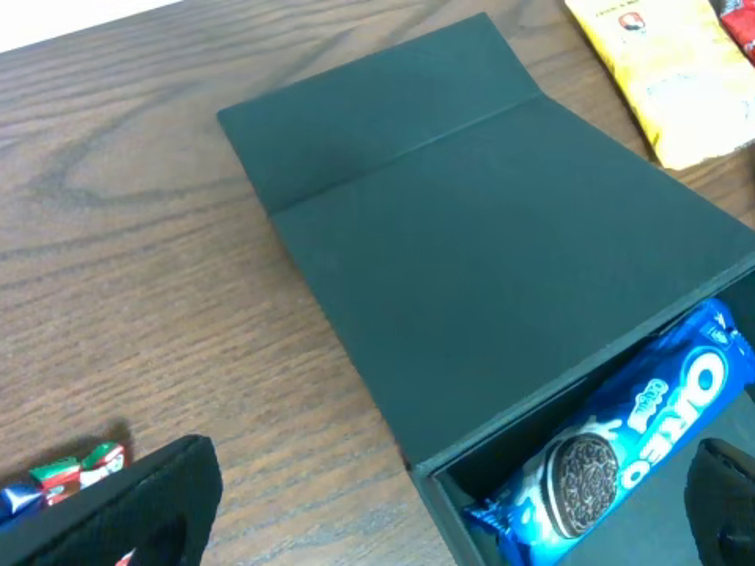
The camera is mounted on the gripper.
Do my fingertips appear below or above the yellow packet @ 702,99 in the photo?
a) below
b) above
a

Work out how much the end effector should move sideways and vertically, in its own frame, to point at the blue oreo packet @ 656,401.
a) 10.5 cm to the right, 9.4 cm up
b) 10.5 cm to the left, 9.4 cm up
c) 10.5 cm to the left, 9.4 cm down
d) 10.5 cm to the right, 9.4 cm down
d

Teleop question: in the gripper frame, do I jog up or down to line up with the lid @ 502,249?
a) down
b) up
a

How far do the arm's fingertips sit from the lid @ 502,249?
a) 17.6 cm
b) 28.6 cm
a

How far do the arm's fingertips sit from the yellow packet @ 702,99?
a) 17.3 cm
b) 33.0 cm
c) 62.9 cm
b

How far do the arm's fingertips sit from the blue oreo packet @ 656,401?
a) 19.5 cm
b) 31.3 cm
a

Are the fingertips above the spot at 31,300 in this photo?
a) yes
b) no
b

